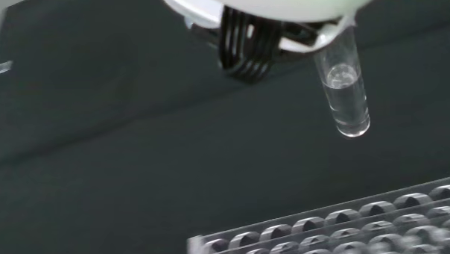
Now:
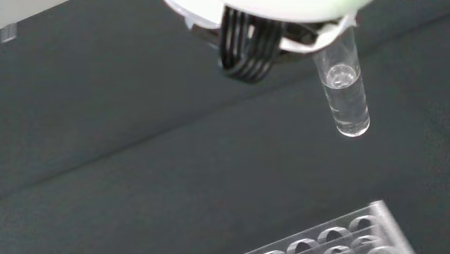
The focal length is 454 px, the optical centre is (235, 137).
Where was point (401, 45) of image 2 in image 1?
out of view
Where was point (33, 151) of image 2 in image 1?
[153, 82]
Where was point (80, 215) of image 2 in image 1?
[200, 145]
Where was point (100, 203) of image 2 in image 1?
[219, 136]
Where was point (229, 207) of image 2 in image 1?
[354, 151]
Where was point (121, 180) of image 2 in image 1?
[241, 116]
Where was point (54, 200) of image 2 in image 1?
[174, 129]
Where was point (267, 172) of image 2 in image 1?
[398, 121]
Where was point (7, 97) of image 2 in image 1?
[128, 30]
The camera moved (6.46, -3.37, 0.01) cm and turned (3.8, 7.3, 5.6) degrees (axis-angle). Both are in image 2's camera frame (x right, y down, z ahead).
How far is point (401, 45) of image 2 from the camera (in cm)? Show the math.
Match in image 1: out of view, so can't triangulate
Estimated depth ≈ 50.4 cm
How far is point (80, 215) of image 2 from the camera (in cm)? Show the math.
Match in image 1: (200, 145)
Lens distortion: small
Without the rotation = (200, 145) rotated by (-3.8, -7.3, -5.6) degrees = (143, 182)
Disparity in x = 143 - 80 = 63 px
Pixels from centre = 143 - 235 = -92 px
Depth = (focal length × move right - pixels from centre × move ahead) / disparity = (454 × 6.46 - (-92) × 0.01) / 63 = (2932.84 - (-0.92)) / 63 = 2933.76 / 63 = 46.6 cm
